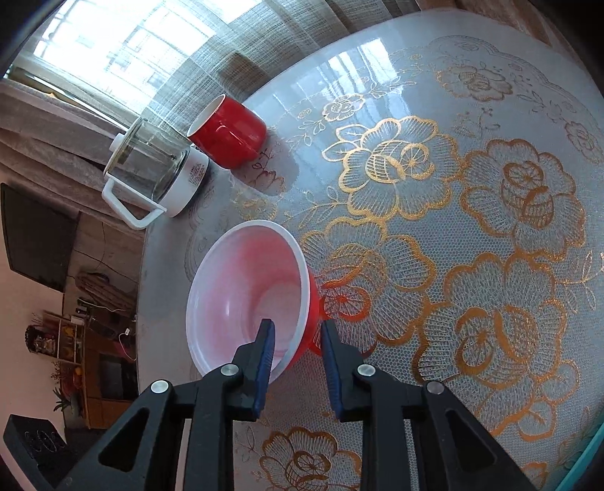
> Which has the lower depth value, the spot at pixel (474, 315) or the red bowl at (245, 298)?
The spot at pixel (474, 315)
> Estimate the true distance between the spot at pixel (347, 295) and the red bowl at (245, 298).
About 0.091 m
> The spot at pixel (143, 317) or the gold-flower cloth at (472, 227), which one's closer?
The gold-flower cloth at (472, 227)
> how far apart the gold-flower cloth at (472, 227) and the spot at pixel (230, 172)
About 0.313 m
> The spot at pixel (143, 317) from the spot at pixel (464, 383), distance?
About 0.467 m
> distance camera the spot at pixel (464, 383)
About 0.096 m
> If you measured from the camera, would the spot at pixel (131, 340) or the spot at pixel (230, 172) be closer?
The spot at pixel (230, 172)
